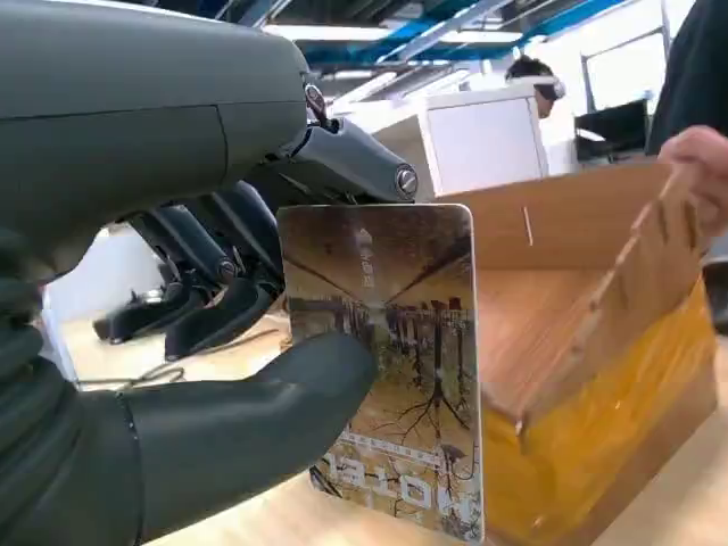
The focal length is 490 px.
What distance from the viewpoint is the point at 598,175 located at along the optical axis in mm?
270

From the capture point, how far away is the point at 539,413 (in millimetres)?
166

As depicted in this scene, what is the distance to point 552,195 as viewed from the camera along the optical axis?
11.64 inches

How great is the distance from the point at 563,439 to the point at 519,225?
0.18 m

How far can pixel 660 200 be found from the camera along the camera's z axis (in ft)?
0.74

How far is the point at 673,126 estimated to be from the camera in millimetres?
617

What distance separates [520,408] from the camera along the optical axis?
16.4 centimetres

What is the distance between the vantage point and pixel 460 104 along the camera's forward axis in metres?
0.56

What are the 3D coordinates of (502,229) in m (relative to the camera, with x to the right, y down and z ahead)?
(0.095, -0.030, 0.332)

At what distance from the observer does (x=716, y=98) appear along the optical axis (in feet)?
1.91

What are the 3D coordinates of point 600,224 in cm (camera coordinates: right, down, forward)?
(13.8, -2.8, 28.0)

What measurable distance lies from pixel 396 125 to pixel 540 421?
19.51 inches

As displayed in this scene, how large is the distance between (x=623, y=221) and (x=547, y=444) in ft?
0.52
